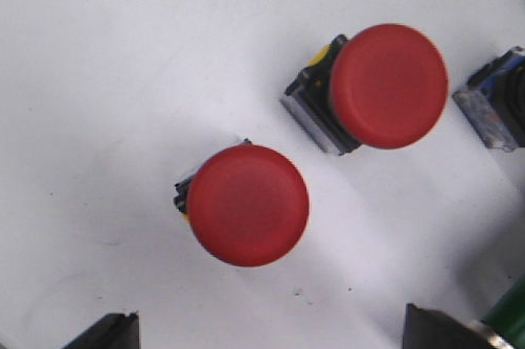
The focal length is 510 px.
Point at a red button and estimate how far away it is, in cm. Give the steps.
Pixel: (389, 80)
Opposite edges: (389, 24), (389, 147)
Span in the image = 147 - 24 = 123 px
Real span ≈ 3.7 cm
Distance = focal length · real span / span in the image = 510 · 3.7 / 123 = 15.3 cm
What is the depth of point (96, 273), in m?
0.224
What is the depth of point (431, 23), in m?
0.235
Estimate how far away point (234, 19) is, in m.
0.219
